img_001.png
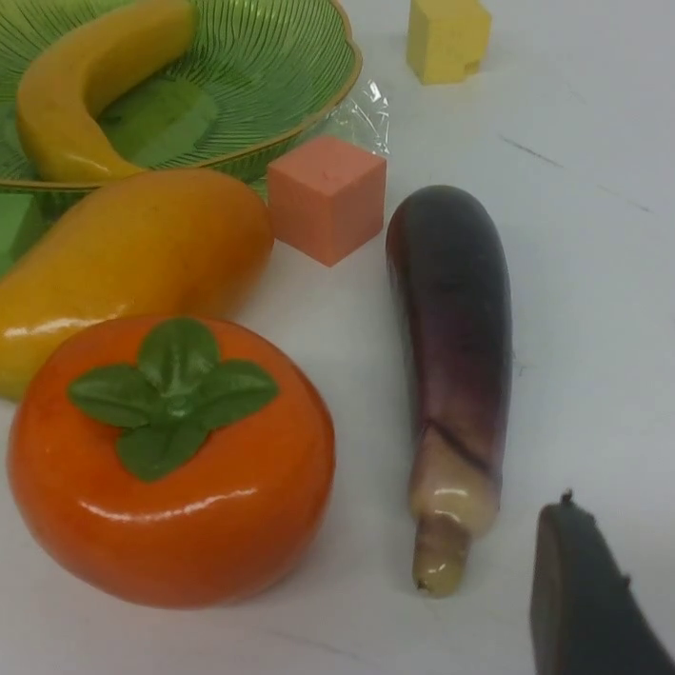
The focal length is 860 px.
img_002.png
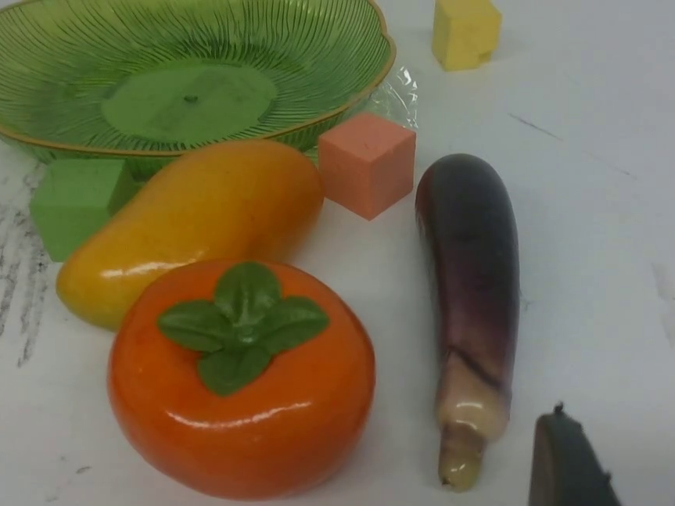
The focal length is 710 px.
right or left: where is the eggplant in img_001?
right
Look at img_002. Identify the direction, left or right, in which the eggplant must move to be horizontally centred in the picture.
left
